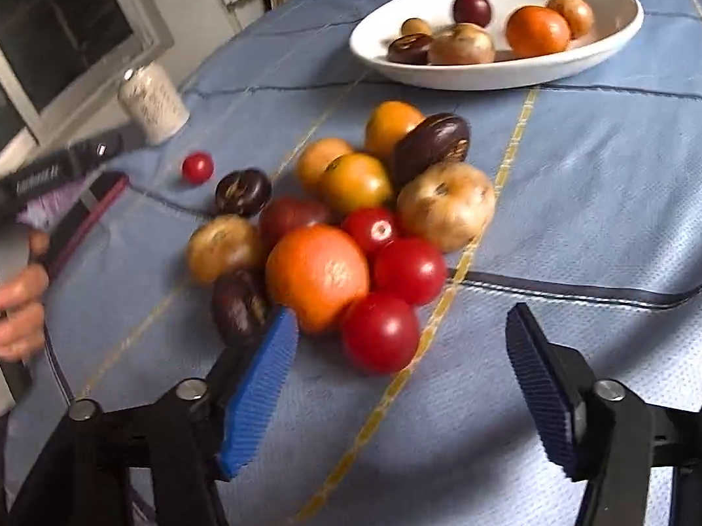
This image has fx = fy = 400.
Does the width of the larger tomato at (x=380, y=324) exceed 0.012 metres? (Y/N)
Y
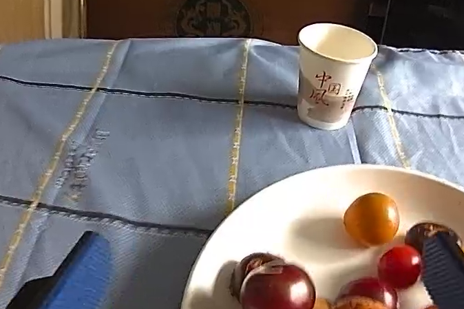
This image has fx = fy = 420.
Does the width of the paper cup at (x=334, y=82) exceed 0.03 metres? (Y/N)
Y
